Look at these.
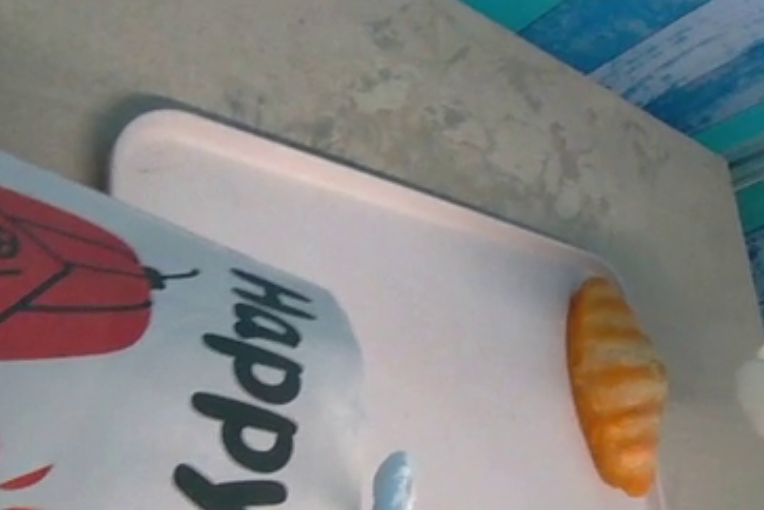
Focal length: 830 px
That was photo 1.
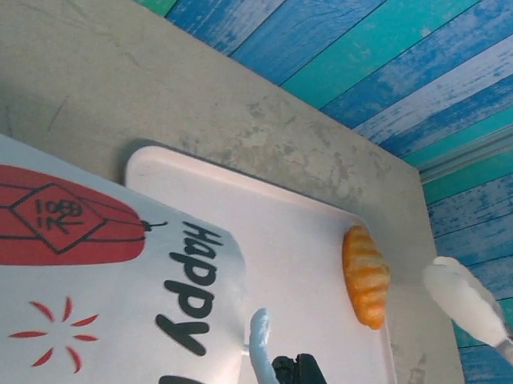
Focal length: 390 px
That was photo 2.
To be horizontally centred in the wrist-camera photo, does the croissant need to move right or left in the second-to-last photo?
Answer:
left
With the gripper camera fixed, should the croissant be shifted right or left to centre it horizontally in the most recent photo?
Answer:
left
